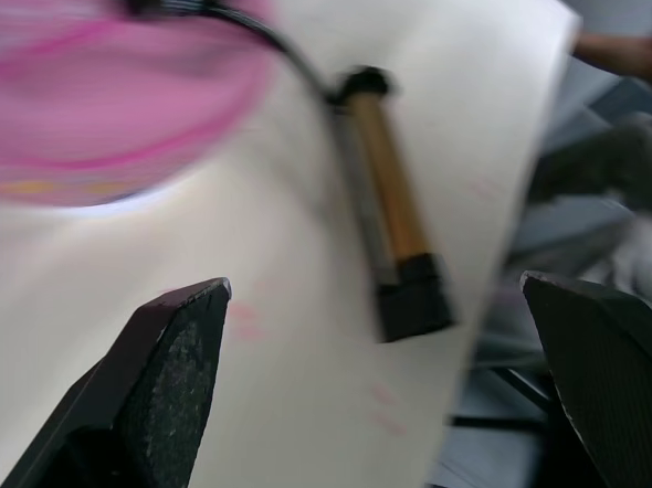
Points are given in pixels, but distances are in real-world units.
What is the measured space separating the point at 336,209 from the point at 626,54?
0.85 meters

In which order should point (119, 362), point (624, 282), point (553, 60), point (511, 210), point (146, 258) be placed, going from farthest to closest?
1. point (624, 282)
2. point (553, 60)
3. point (511, 210)
4. point (146, 258)
5. point (119, 362)

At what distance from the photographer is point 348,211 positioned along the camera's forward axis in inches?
10.82

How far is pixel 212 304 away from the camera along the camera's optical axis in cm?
9.1

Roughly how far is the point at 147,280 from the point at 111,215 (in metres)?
0.04

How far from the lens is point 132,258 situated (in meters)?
0.21

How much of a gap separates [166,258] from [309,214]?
0.285 feet

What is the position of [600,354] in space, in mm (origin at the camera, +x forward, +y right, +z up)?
(74, 48, -19)

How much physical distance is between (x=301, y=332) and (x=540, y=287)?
0.15 metres

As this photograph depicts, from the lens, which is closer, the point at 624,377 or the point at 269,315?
the point at 624,377

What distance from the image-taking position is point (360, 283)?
10.02 inches

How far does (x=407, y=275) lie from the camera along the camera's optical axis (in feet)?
0.81

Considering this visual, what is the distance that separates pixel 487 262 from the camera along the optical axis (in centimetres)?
30.5

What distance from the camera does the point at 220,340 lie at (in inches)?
3.73

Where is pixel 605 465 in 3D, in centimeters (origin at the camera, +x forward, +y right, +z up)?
(7.1, 4.7, -3.8)

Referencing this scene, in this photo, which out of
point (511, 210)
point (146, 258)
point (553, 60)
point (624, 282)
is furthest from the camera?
point (624, 282)

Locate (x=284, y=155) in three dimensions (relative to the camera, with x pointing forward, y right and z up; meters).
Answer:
(0.275, -0.026, 0.056)

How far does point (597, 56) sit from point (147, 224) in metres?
0.93

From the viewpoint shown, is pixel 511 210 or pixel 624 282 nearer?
pixel 511 210

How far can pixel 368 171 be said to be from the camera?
276 mm

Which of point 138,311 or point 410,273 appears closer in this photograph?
point 138,311

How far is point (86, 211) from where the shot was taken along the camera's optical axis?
210 millimetres

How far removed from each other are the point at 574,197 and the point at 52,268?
101.3cm
